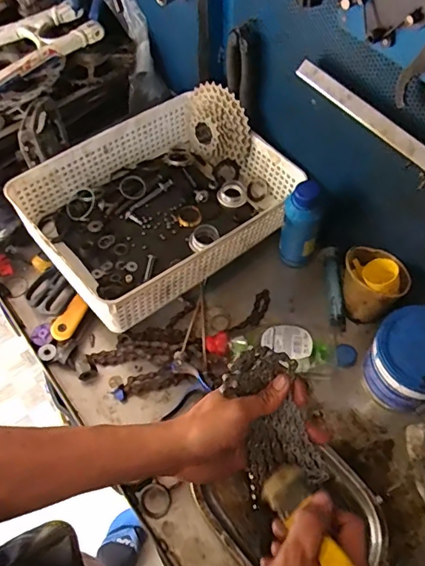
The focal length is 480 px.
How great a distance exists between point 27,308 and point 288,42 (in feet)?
1.572

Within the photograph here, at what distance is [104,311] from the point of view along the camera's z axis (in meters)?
0.530

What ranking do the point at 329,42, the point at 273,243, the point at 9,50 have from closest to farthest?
the point at 329,42 → the point at 273,243 → the point at 9,50

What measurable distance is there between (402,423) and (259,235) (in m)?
0.295

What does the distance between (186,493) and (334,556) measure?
22.4cm

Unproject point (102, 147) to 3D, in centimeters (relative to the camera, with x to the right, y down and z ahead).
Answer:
(-15.7, -19.2, 68.3)

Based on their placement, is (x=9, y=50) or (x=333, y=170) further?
(x=9, y=50)

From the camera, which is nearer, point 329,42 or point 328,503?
point 328,503

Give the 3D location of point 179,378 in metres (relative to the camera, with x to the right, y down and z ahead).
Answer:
(-0.043, 0.123, 0.617)

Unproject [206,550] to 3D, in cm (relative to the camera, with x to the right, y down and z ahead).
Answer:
(-0.7, 29.3, 52.0)

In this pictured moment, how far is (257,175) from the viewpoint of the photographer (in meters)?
0.712

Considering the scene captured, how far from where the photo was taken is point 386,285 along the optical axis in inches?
22.31

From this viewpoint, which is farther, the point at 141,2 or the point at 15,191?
the point at 141,2

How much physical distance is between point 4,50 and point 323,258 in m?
0.605

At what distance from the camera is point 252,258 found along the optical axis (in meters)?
0.700

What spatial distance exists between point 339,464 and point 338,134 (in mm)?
382

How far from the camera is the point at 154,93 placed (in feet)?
2.700

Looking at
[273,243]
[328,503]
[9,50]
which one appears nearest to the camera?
[328,503]

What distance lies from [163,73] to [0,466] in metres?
0.642

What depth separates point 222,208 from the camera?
704 millimetres

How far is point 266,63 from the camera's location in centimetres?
59.2

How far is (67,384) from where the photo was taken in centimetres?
61.5

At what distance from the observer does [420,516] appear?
0.542m
